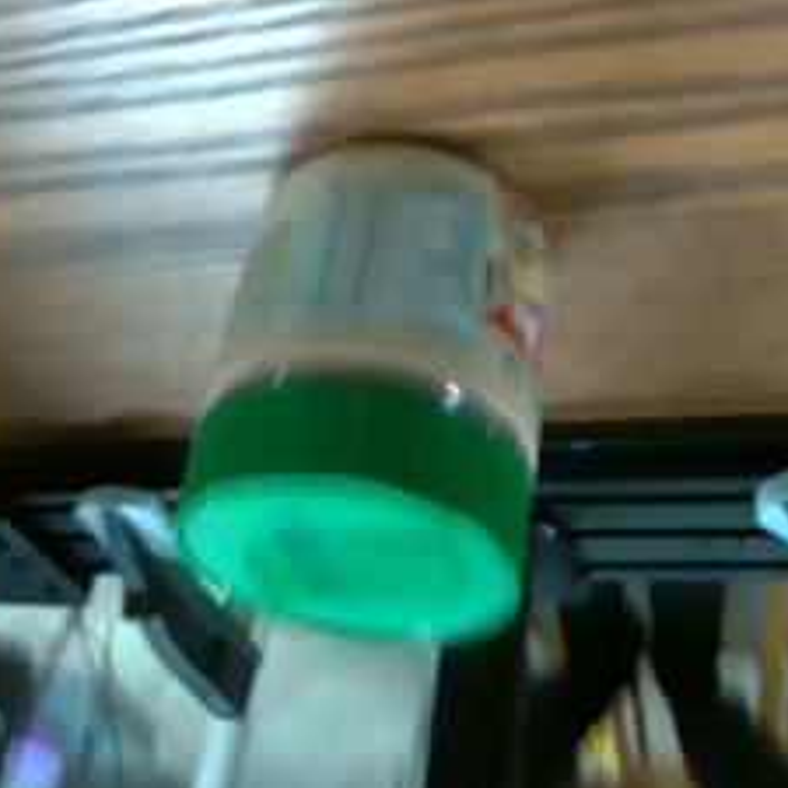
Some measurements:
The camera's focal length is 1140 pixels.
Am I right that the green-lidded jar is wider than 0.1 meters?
No
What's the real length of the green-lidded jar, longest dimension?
0.098 meters
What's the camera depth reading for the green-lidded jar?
0.194 meters
